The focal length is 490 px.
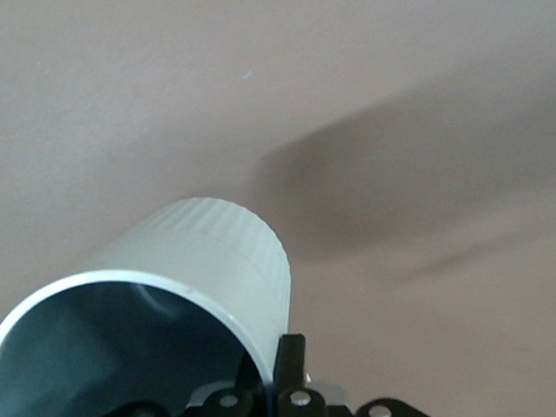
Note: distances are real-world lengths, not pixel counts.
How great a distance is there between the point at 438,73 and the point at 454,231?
3.62 inches

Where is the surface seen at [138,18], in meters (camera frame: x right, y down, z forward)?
(-0.076, -0.104, 0.263)

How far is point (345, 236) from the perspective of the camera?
0.289 m

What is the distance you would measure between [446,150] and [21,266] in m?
0.277

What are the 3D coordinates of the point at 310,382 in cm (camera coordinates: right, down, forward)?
(2.2, 11.3, 32.3)

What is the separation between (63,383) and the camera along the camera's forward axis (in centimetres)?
16.2

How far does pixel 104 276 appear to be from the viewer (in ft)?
0.413

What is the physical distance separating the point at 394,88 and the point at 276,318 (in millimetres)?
156

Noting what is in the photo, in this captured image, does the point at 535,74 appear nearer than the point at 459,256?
Yes

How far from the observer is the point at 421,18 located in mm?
242

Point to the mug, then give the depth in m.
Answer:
(142,342), 0.199 m

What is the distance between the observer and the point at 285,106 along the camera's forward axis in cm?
26.8

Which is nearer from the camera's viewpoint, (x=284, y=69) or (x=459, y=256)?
(x=284, y=69)

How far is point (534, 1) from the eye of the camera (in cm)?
23.0

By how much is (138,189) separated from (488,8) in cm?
22.0

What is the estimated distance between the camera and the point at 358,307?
305 millimetres

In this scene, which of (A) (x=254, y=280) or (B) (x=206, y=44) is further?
(B) (x=206, y=44)

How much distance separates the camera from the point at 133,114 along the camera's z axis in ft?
0.927
